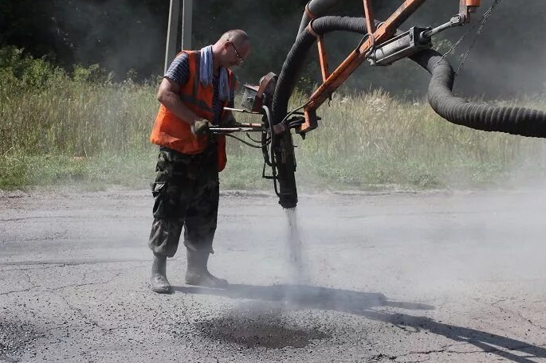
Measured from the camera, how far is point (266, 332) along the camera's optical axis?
4.58 m

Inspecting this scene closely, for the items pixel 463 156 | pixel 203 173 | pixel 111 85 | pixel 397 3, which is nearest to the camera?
pixel 203 173

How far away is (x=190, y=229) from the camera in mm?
5513

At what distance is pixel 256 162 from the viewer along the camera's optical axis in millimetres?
10191

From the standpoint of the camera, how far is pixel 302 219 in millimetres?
7629

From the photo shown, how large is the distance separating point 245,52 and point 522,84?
22727 mm

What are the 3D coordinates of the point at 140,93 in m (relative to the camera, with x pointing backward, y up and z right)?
(-13.31, 1.42, -2.13)

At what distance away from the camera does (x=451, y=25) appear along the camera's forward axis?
3814 millimetres

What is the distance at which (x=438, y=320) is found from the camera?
4858 millimetres

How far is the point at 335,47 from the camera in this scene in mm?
24717

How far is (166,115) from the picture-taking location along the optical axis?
17.1 feet

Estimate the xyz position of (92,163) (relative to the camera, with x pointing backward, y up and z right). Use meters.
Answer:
(-9.68, 0.21, -2.11)

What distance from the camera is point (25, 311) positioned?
15.4 ft

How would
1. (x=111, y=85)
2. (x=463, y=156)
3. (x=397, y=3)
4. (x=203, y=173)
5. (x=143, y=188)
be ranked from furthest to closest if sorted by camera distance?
(x=397, y=3) > (x=111, y=85) > (x=463, y=156) > (x=143, y=188) > (x=203, y=173)

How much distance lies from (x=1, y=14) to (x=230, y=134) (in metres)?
19.1

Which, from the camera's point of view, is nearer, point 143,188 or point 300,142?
point 143,188

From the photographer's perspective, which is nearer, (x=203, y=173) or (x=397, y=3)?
(x=203, y=173)

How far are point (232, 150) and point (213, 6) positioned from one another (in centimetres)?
1443

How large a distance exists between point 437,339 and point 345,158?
6426 mm

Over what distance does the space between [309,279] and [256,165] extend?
4.50m

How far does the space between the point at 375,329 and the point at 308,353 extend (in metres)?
0.57

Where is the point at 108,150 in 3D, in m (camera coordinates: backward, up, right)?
(-10.60, 0.39, -2.11)

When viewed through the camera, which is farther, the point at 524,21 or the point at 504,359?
the point at 524,21
